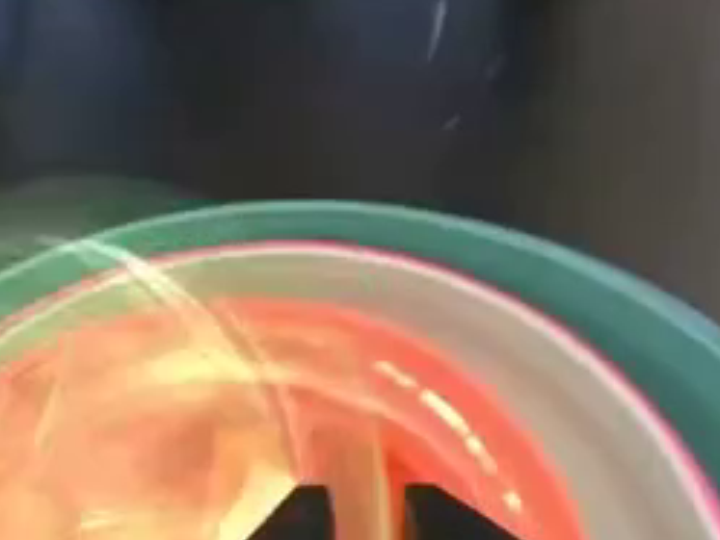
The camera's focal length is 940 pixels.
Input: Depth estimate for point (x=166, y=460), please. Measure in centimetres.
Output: 20.7
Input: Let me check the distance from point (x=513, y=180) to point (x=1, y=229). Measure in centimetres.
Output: 16.5
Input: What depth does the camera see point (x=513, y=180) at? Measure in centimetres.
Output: 30.9
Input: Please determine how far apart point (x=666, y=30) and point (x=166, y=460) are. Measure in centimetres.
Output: 25.2
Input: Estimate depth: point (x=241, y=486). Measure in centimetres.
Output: 20.4
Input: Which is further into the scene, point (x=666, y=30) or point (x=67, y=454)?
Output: point (x=666, y=30)
